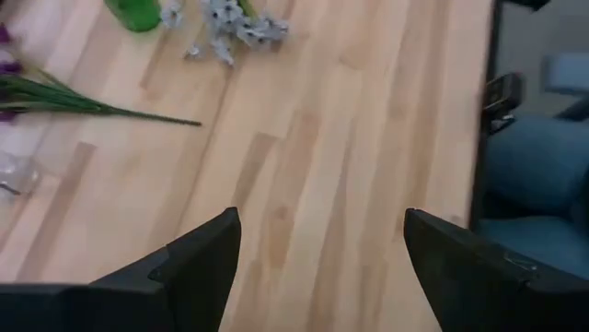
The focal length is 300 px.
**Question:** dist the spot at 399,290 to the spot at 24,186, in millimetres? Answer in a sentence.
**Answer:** A straight line from the spot at 399,290 to the spot at 24,186 would be 497 millimetres long.

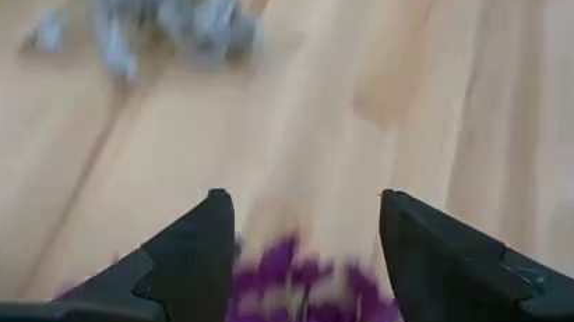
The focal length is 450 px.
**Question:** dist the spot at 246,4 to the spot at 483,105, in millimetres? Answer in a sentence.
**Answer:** A straight line from the spot at 246,4 to the spot at 483,105 would be 212 millimetres long.

